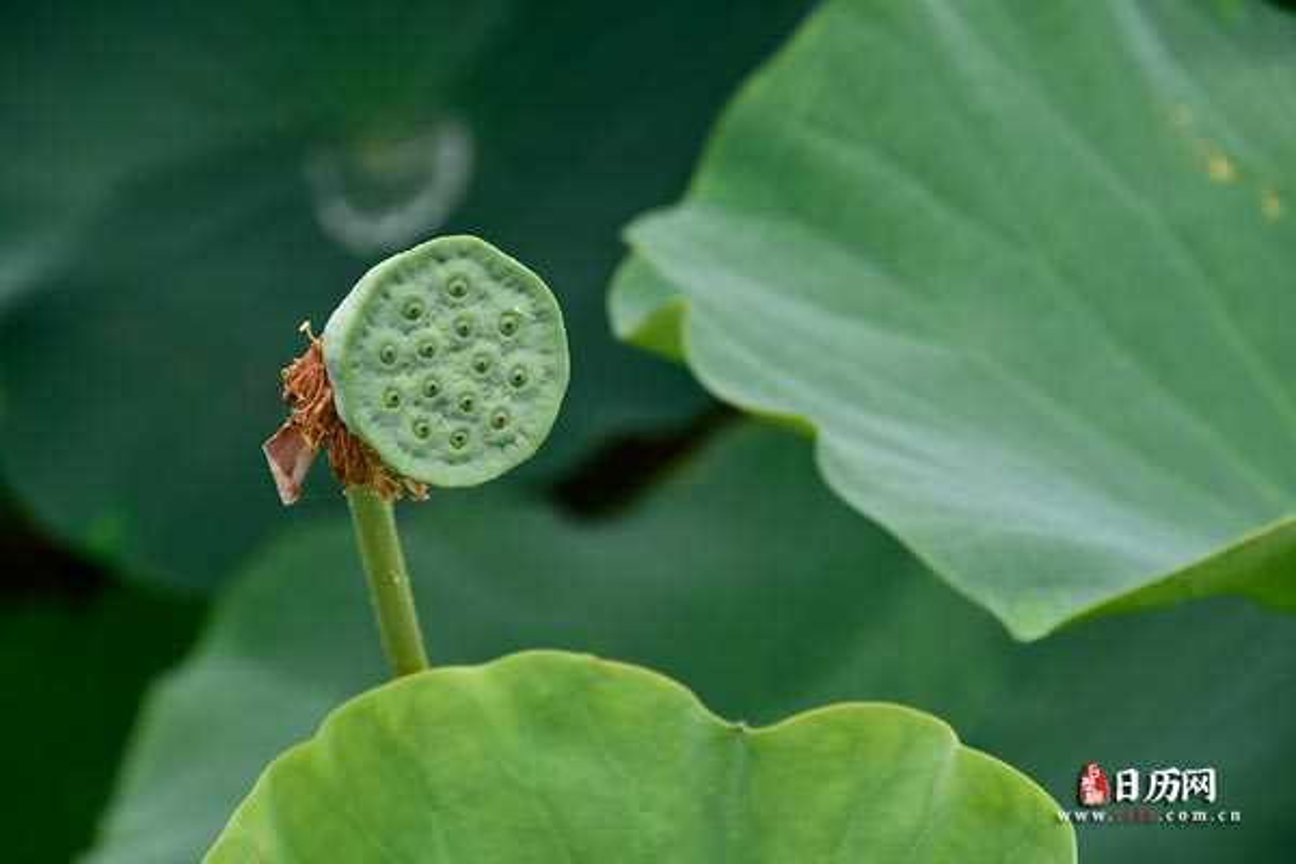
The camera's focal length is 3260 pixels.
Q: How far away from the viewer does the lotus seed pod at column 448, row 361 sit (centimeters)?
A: The range from the camera to the lotus seed pod at column 448, row 361 is 98 centimeters.
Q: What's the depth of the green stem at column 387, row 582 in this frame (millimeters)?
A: Looking through the camera, the green stem at column 387, row 582 is about 1020 millimeters away.
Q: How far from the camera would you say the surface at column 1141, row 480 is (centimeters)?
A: The surface at column 1141, row 480 appears at a camera distance of 147 centimeters.
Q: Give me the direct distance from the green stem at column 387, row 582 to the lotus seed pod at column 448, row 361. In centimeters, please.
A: The lotus seed pod at column 448, row 361 lies at a distance from the green stem at column 387, row 582 of about 8 centimeters.
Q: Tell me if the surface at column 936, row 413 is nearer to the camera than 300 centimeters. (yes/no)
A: yes
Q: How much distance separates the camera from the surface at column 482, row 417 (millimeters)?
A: The surface at column 482, row 417 lies at roughly 985 millimeters from the camera.
